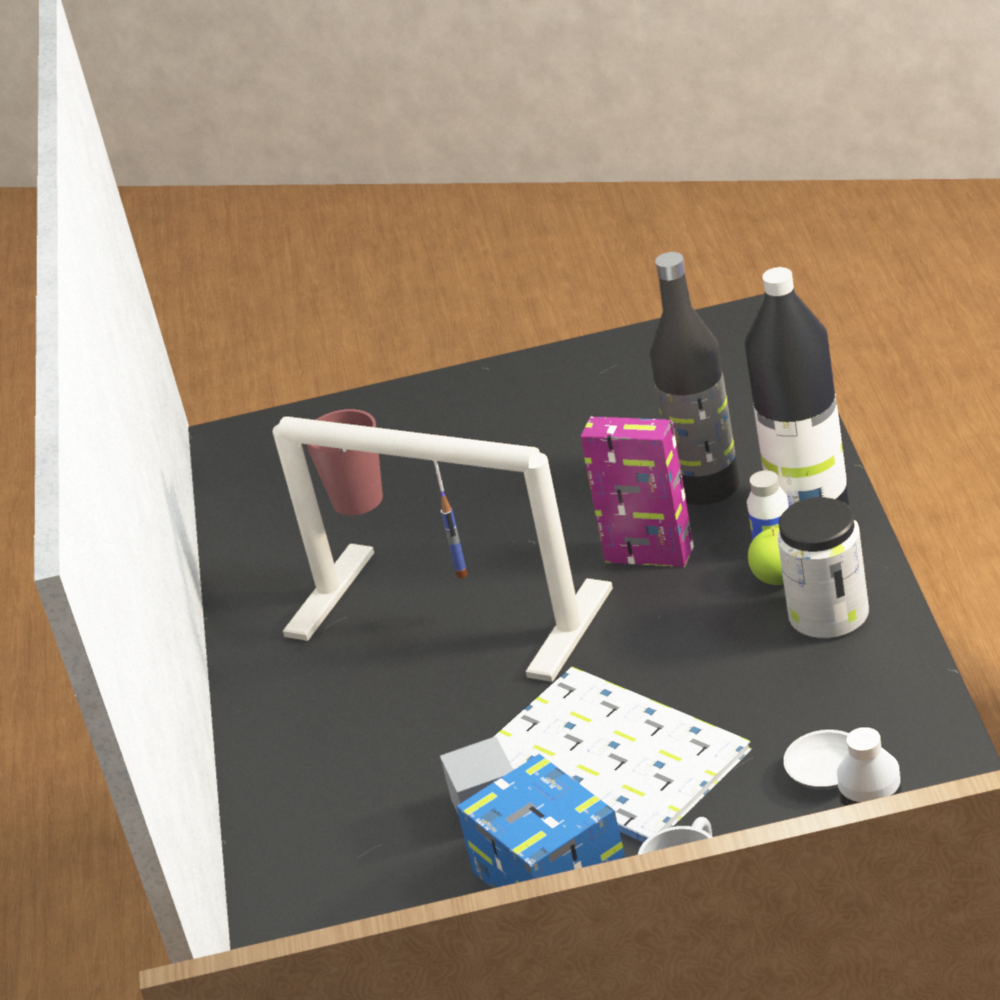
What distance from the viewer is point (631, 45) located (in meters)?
5.178

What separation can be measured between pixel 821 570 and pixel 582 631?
0.282m

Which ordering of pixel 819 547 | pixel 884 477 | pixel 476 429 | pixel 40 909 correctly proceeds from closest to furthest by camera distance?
pixel 819 547 < pixel 476 429 < pixel 40 909 < pixel 884 477

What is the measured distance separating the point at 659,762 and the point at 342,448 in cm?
48.5

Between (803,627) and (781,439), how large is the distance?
0.694 feet

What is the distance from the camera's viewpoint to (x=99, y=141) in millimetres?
3019

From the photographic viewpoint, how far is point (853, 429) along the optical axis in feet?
14.854

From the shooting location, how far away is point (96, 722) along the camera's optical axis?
82.61 inches

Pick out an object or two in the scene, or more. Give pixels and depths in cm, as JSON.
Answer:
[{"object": "cup", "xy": [349, 468], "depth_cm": 280.7}, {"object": "bottle", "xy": [692, 390], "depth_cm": 286.3}]

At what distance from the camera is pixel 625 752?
2.622 m

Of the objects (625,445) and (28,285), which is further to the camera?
(28,285)

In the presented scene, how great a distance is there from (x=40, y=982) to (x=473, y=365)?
118.2 cm

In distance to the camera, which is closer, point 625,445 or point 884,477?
point 625,445

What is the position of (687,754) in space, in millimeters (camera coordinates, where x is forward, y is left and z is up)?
(2603, -186, -253)

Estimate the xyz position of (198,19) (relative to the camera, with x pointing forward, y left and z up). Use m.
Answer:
(5.438, 0.625, 0.996)

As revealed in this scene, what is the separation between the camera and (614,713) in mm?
2673

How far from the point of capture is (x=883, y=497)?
14.290ft

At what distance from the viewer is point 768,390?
2.767 meters
